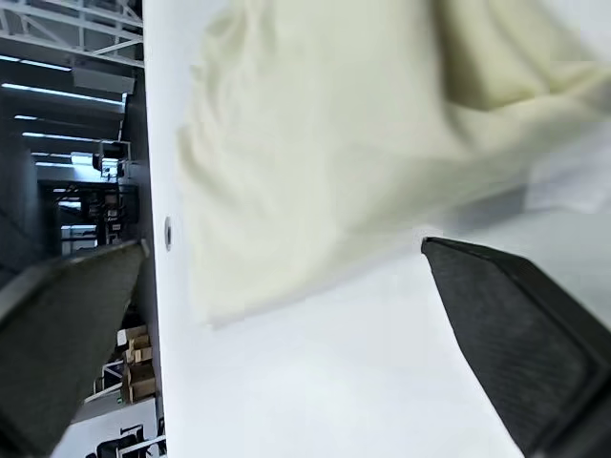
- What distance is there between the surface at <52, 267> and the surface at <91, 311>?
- I get 0.6 inches.
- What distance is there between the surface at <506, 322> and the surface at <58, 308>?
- I get 3.8 inches.
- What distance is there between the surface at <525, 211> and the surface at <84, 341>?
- I get 5.2 inches.
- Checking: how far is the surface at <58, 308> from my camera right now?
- Depth: 2.4 inches.
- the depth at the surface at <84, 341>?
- About 2.8 inches from the camera.
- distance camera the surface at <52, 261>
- It's 2.6 inches away.
